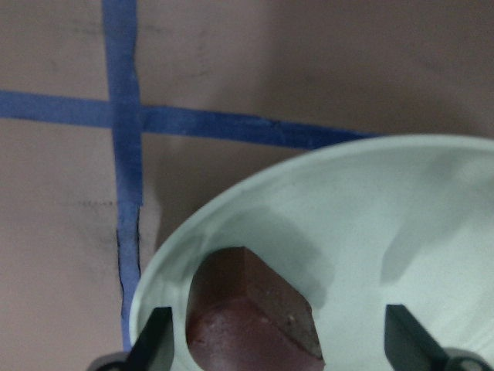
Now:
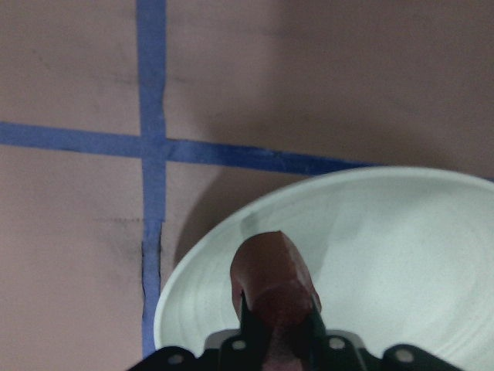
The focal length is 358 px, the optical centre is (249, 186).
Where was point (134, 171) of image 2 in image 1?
[104, 145]
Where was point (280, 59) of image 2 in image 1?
out of view
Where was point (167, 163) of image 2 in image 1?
[143, 135]
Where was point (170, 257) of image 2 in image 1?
[150, 247]
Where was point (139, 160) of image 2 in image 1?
[109, 131]
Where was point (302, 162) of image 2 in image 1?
[305, 134]
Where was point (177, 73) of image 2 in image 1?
[150, 19]
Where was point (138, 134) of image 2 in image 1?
[106, 98]
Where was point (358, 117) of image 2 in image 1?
[374, 76]
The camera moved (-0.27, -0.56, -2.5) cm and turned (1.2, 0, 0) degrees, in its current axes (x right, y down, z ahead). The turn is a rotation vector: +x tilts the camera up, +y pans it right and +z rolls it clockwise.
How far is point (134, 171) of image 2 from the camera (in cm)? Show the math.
In image 1: (104, 145)
Lens distortion: small
With the camera's turn undone = (104, 145) rotated by (-1.2, 0, 0) degrees = (104, 153)
Shift in x = 104 - 134 = -30 px
Pixels from centre = 104 - 249 = -145 px
Depth = (focal length * move right - pixels from centre * move ahead) / shift = (358 * (-0.27) - (-145) * (-2.5)) / (-30) = (-96.66 - 362.5) / (-30) = -459.16 / (-30) = 15.3 cm
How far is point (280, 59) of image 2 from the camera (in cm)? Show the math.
In image 1: out of view, so can't triangulate
Depth ≈ 13.0 cm
